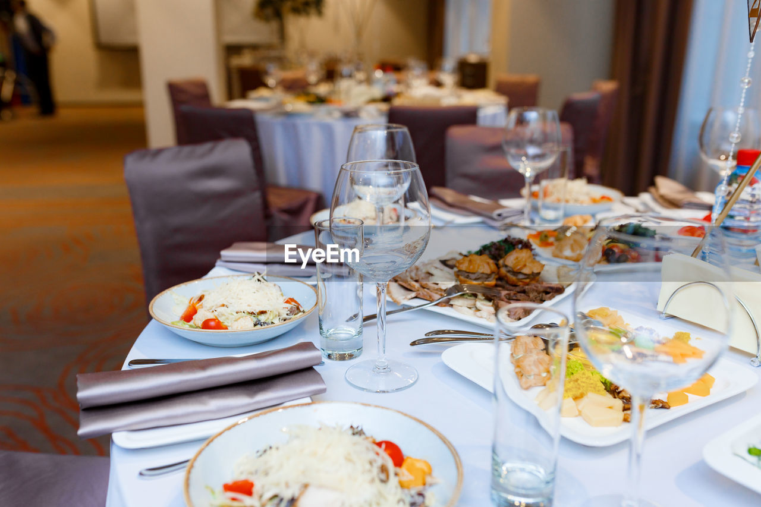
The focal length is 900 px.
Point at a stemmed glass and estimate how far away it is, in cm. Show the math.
Position in the image: (651, 316)
Edges: (632, 506), (660, 217)
Size in the image = sqrt((660 - 632)^2 + (506 - 217)^2) = 290 px
Physical size: about 21.8 cm
Depth = focal length * physical size / size in the image = 900 * 21.8 / 290 = 67.7 cm
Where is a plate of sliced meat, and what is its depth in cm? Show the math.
Position in the image: (484, 271)
Edges: (388, 289), (571, 276)
Size in the image = sqrt((571 - 388)^2 + (289 - 276)^2) = 183 px
Physical size: about 21.4 cm
Depth = focal length * physical size / size in the image = 900 * 21.4 / 183 = 105.2 cm
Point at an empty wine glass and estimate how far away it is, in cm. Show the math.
Position in the image: (383, 249)
Edges: (383, 160), (383, 390)
Size in the image = 390 - 160 = 230 px
Physical size: about 22.8 cm
Depth = focal length * physical size / size in the image = 900 * 22.8 / 230 = 89.2 cm
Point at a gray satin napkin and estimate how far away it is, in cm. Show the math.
Position in the image: (195, 390)
Edges: (81, 408), (318, 374)
Size in the image = sqrt((318 - 81)^2 + (408 - 374)^2) = 239 px
Physical size: about 21.3 cm
Depth = focal length * physical size / size in the image = 900 * 21.3 / 239 = 80.2 cm
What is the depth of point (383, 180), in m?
0.887
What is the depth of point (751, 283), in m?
0.889
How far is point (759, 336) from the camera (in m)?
0.895
